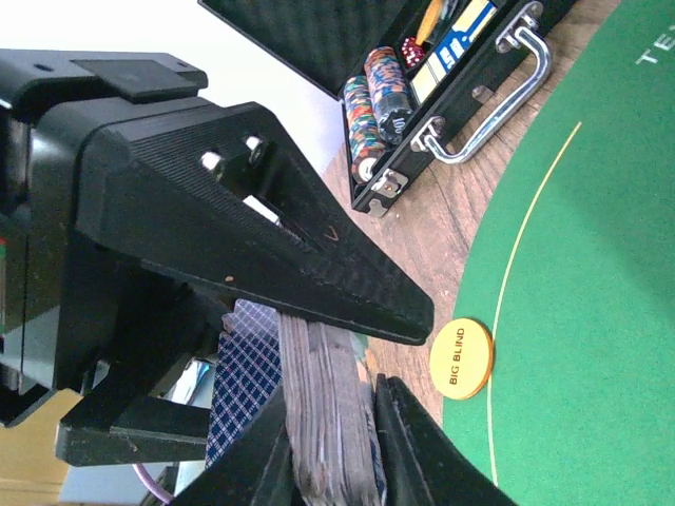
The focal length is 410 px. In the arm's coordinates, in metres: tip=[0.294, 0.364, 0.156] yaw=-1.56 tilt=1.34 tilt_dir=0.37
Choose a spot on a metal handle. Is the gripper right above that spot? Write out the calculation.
Metal handle: at (519, 34)
Going straight down, the gripper lands at: (655, 481)
Error right in the image ≈ 0.051 m, after correcting for the viewing angle (in raw pixels, the point is left of the landing spot)
Error up in the image ≈ 0.255 m
Image right, in the arm's axes = (cos(yaw), sin(yaw)) = (cos(-1.56), sin(-1.56)) = (0.011, -1.000)
Image up, in the arm's axes = (-sin(yaw), cos(yaw)) = (1.000, 0.011)
Move = error right × image right + error up × image up = 0.051 × (0.011, -1.000) + 0.255 × (1.000, 0.011) = (0.256, -0.048) m
Goal = tip + move = (0.294, 0.364) + (0.256, -0.048) = (0.550, 0.316) m
Distance to move = √(0.256² + (-0.048)²) = 0.260 m
Lined up (within 0.02 m)? 0.260 ≥ 0.02, so no
